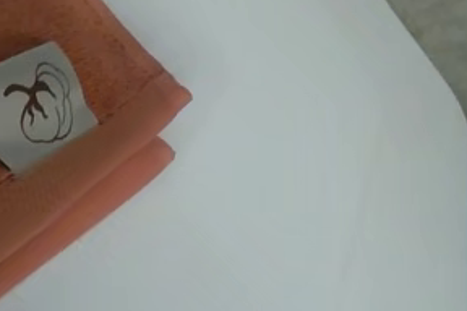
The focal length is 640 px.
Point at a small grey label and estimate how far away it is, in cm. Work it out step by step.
Position in the image: (36, 107)
Edge pixels: (10, 59), (53, 153)
Apparent size = sqrt((53 - 10)**2 + (153 - 59)**2) = 103 px
True size ~ 3.3 cm
Distance from the camera = focal length * true size / apparent size = 640 * 3.3 / 103 = 20.5 cm
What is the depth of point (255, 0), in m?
0.40
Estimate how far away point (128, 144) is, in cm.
23.1
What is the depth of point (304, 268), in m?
0.29
